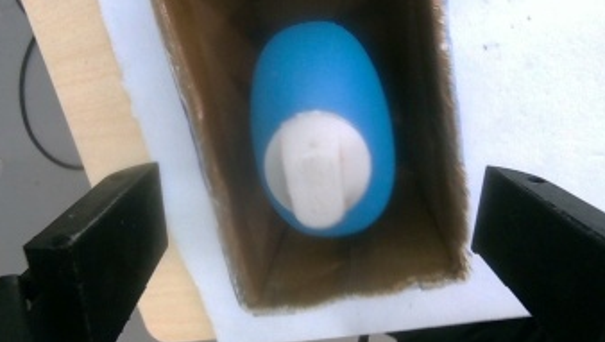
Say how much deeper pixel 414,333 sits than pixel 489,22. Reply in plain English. Approximately 17.0 centimeters.
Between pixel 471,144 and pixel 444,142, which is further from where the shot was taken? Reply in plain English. My answer is pixel 471,144.
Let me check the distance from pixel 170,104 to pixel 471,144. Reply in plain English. It comes to 24.2 centimeters.
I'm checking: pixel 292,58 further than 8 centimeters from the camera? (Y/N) Y
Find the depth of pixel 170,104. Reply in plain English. About 32.2 centimeters.
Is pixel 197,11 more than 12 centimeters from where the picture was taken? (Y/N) Y
